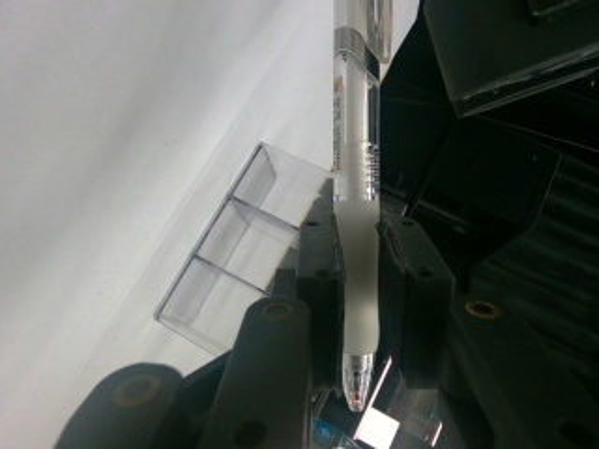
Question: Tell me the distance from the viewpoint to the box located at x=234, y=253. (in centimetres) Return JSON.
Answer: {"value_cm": 24}

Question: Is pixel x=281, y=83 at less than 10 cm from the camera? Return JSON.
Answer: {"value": false}

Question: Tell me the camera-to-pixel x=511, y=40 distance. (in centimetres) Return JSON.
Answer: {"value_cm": 7}

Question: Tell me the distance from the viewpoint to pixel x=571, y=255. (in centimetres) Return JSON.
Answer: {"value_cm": 263}

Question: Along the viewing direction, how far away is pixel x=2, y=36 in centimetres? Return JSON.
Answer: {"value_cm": 10}

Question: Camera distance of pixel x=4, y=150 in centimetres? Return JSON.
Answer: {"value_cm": 11}

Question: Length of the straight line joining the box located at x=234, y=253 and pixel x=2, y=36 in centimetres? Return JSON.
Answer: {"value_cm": 16}

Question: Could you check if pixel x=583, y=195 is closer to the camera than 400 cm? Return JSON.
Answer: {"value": true}

